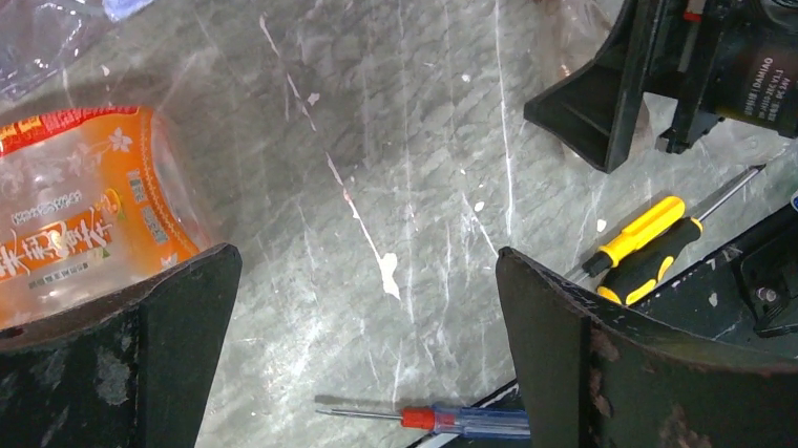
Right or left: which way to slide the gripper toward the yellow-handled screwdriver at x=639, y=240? right
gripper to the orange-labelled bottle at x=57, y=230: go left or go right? left
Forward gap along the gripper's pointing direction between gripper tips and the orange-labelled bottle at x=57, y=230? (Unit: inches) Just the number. 2.1
